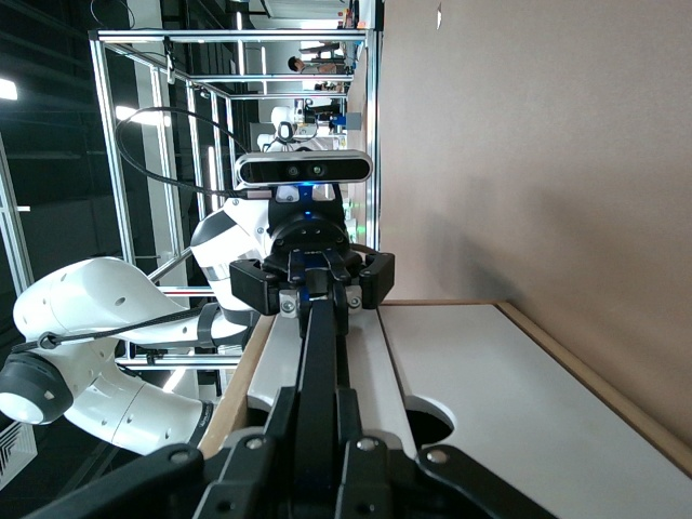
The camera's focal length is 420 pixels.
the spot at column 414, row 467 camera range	0.110m
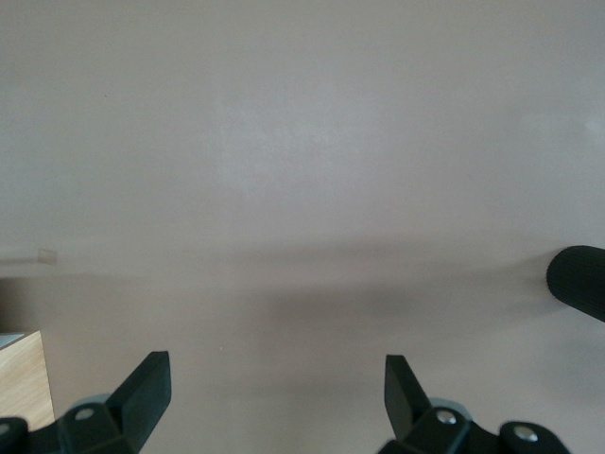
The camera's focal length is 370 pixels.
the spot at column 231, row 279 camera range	0.564m
